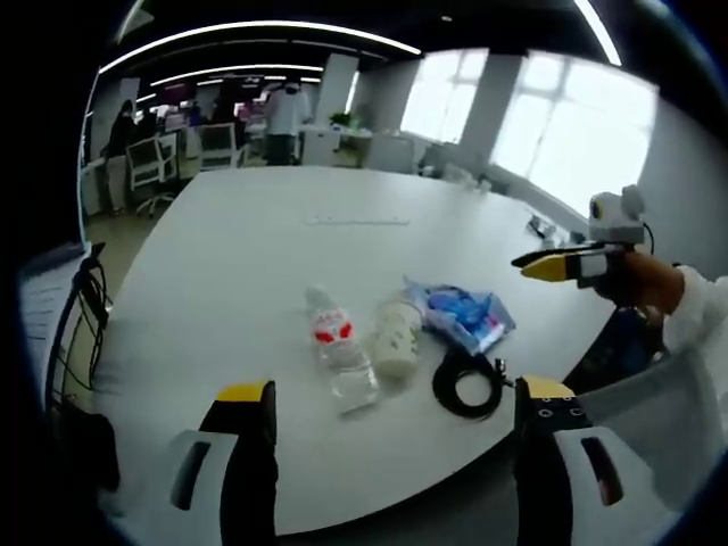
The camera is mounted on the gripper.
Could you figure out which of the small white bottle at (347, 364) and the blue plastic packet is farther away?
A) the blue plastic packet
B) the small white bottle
A)
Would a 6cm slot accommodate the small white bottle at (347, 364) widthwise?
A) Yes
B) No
A)
